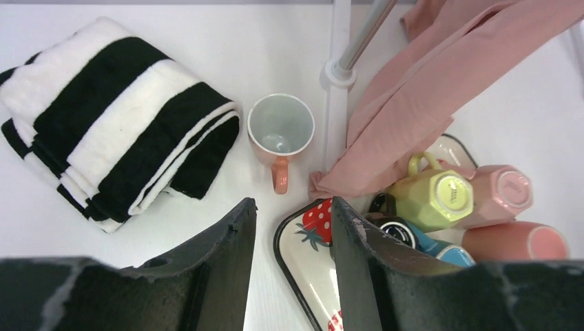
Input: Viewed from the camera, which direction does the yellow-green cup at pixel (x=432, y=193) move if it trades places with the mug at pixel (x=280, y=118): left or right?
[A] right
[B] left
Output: B
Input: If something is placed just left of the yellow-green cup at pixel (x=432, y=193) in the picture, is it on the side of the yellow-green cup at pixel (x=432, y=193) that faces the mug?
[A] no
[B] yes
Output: B
